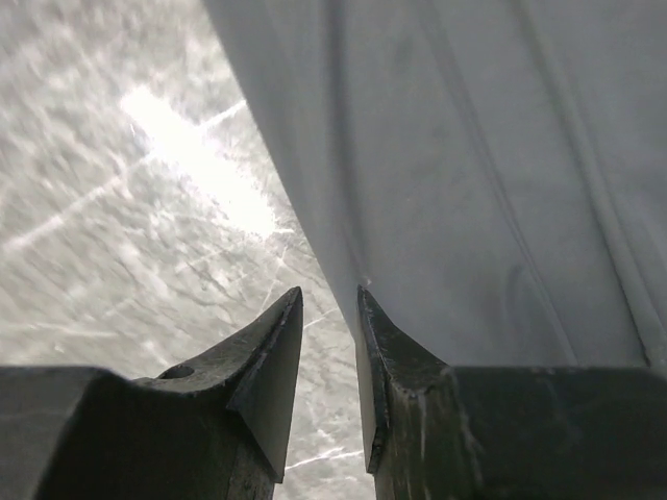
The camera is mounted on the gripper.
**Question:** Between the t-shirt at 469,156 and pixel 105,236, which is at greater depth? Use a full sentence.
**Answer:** In this photo, of the t-shirt at 469,156 and pixel 105,236, the more distant one is pixel 105,236.

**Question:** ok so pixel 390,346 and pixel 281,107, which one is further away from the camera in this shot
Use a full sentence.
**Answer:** Checking pixel 390,346 against pixel 281,107, the farther from the camera turns out to be pixel 281,107.

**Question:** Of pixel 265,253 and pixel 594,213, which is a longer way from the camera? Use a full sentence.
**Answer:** In this photo, of pixel 265,253 and pixel 594,213, the more distant one is pixel 265,253.

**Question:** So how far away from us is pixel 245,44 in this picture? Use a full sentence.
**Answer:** The depth of pixel 245,44 is 24.3 cm.

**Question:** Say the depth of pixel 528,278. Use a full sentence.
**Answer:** The range from the camera to pixel 528,278 is 23.4 cm.

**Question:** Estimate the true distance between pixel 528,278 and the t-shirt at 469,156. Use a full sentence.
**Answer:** The 3D distance between pixel 528,278 and the t-shirt at 469,156 comes to 7.8 cm.

